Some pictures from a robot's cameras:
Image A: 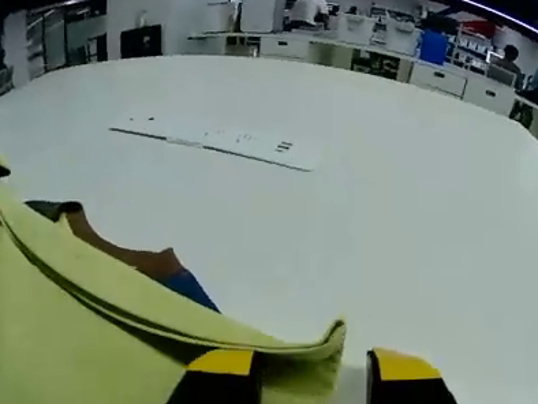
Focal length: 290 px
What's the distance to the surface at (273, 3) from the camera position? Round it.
6 ft

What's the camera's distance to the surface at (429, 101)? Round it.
2 ft

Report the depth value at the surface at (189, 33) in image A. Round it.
8 ft

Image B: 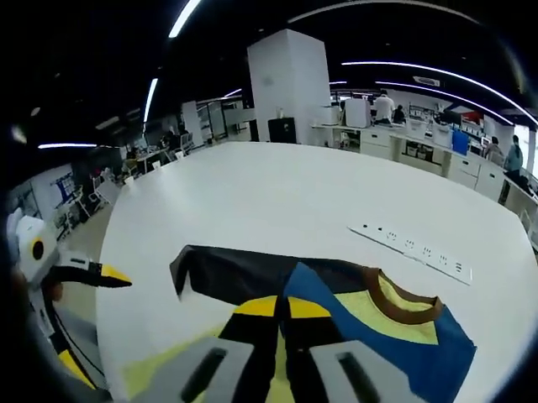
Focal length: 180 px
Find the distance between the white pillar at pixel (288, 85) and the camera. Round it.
7 ft

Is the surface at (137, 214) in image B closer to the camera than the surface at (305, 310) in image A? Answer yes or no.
no

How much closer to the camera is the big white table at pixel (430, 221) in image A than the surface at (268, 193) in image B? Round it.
1 ft

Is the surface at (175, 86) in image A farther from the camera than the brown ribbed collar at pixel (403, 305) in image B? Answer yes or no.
yes

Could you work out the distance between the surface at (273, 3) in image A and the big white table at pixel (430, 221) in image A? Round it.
7 ft

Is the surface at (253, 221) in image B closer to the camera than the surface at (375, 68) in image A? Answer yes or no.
yes

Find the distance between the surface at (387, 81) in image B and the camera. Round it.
13 ft

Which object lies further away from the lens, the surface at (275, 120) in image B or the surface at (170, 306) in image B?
the surface at (275, 120) in image B

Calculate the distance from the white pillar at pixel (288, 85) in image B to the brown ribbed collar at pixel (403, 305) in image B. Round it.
9 ft

